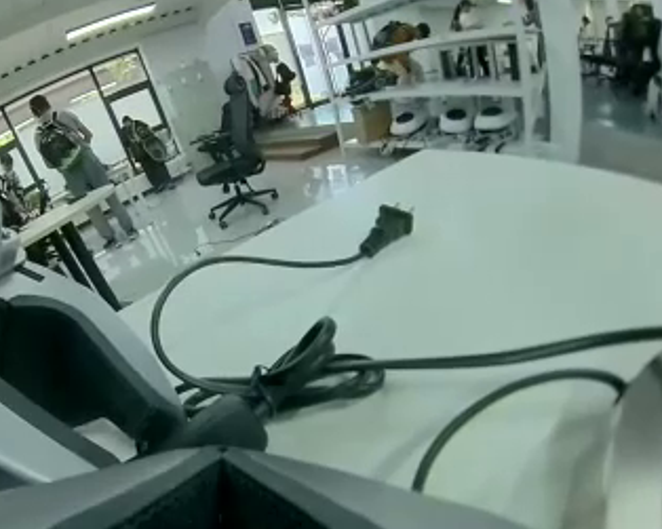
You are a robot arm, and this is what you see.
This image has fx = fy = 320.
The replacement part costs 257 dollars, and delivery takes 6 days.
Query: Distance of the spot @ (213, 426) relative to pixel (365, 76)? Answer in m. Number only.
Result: 3.75
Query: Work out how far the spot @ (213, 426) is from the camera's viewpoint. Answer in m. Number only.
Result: 0.11
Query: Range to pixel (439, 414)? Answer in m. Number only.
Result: 0.12
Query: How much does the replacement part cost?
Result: The replacement part costs 257 dollars.
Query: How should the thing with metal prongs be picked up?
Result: Grip it by its solid molded body and keep clear of the metal prongs.
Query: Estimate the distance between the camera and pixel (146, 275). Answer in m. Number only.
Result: 2.21
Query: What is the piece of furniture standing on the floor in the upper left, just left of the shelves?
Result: A black office chair on wheels
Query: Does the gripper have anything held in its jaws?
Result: I can't see anything clearly held in its jaws.
